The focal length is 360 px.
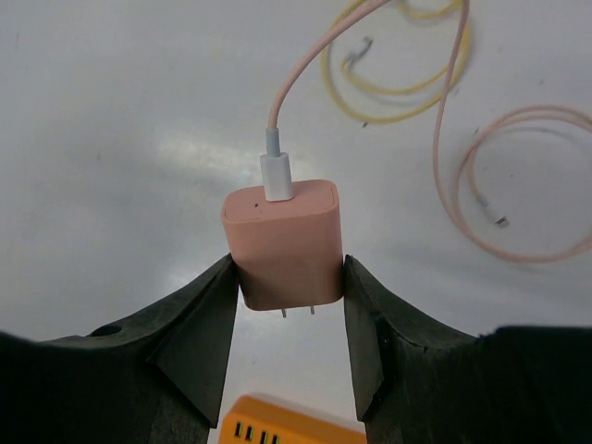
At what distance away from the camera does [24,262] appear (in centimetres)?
37.1

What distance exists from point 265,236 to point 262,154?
207 mm

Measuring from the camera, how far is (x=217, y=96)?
1.086 feet

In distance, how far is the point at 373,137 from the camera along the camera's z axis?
304mm

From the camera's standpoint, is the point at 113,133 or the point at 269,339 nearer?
the point at 269,339

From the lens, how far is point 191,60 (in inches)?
13.24

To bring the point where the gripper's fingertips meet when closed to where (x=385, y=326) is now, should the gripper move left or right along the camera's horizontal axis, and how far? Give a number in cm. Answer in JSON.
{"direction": "right", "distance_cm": 2.3}

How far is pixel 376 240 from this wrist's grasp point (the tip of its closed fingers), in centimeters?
16.7

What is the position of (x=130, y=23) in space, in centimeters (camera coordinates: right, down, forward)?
(-16.7, -19.1, 34.9)

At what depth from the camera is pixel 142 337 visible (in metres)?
0.069

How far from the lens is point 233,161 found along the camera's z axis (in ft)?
1.075

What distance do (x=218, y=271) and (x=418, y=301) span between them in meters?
0.216

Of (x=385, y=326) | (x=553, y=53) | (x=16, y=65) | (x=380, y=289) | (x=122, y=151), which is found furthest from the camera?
(x=16, y=65)

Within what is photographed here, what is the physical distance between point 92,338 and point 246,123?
278 millimetres

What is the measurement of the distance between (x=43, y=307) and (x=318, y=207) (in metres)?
0.374

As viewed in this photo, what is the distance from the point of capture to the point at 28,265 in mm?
370

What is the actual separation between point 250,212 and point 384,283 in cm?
20.1

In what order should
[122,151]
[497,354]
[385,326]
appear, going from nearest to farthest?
[497,354], [385,326], [122,151]

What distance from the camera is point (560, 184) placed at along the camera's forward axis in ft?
0.907

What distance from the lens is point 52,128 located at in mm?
365

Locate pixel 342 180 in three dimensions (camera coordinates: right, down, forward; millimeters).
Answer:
(33, -33, 309)

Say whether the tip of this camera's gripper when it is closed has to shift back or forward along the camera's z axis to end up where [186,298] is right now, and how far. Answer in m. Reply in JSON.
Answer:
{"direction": "back", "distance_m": 0.051}

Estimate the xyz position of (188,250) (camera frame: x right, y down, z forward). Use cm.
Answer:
(-10.6, 2.8, 33.5)

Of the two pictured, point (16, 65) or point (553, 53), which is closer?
point (553, 53)

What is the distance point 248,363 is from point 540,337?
321 millimetres

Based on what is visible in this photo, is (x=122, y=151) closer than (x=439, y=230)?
No

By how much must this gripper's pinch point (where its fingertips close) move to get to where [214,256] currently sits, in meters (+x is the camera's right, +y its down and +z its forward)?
(-0.076, 0.015, 0.181)
